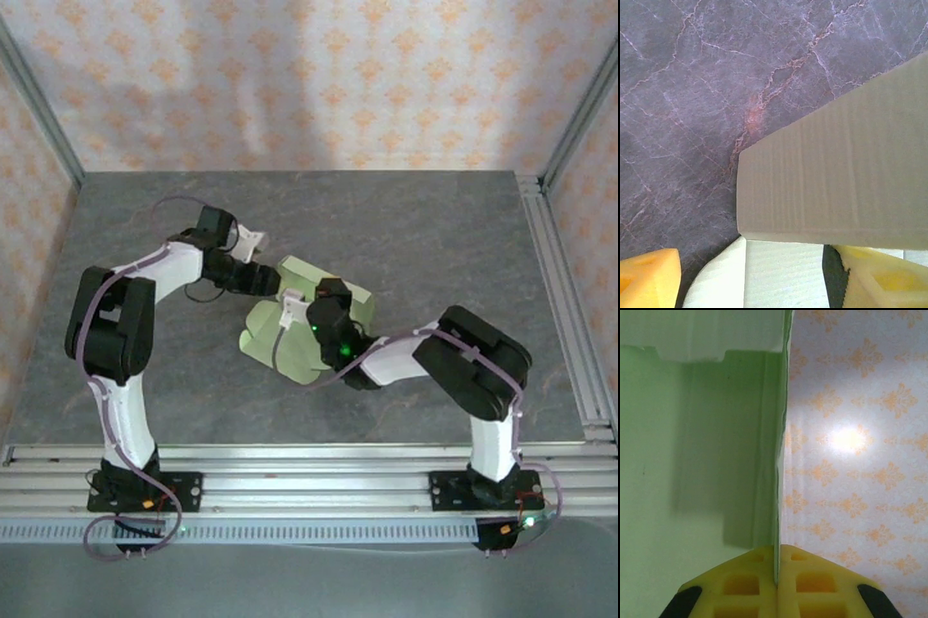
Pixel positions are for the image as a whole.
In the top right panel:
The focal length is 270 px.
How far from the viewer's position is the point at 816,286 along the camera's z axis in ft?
0.532

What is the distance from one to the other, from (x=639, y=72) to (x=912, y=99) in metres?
0.102

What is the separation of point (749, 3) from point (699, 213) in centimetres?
11.2

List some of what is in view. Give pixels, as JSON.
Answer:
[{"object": "box", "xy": [859, 188]}]

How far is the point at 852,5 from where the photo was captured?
0.187m

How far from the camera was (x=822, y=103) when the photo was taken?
170mm

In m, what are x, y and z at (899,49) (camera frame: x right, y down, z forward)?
(0.098, -0.082, 0.218)

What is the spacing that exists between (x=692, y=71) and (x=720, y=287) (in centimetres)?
10.2

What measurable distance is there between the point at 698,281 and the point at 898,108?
0.343 ft

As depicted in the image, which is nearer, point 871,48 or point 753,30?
point 753,30

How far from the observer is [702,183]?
12.4 cm

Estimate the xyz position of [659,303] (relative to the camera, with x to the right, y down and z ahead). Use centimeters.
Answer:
(-3.2, 4.2, 7.2)

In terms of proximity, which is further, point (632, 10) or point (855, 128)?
point (632, 10)

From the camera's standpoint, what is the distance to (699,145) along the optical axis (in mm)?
123

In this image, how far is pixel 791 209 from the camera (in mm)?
93

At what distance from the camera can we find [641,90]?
0.358 ft

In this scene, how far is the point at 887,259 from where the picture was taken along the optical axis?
0.078m

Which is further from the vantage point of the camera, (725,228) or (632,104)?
(725,228)
